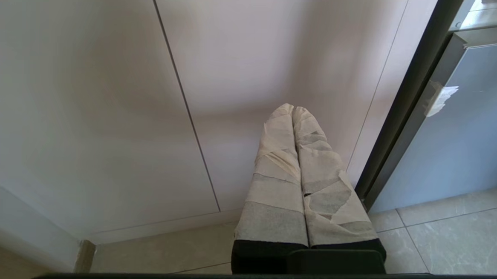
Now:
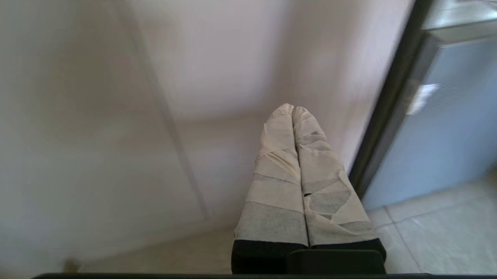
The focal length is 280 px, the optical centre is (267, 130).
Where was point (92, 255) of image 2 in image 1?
[106, 240]
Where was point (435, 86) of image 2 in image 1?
[456, 88]
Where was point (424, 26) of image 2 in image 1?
[452, 27]
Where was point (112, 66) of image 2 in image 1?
[134, 57]
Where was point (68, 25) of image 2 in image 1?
[95, 15]
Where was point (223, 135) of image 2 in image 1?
[238, 129]
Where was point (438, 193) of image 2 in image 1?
[453, 199]
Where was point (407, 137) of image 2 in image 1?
[424, 140]
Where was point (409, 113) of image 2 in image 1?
[429, 115]
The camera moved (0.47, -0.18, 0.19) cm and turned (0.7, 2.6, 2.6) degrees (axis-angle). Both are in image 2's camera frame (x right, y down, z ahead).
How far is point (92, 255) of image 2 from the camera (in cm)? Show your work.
Same point in image 1: (106, 240)
Lens distortion: small
Corrected for the turn = (106, 240) rotated by (-0.7, -2.6, -2.6) degrees = (93, 255)
Disparity in x = 93 - 92 = 1 px, too small to triangulate
Estimated depth ~ 98.3 cm
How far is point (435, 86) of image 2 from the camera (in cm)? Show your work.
Same point in image 1: (456, 88)
Lens distortion: small
Corrected for the turn = (456, 88) rotated by (-0.7, -2.6, -2.6) degrees = (436, 85)
Disparity in x = 436 - 435 = 1 px, too small to triangulate
Estimated depth ~ 63.5 cm
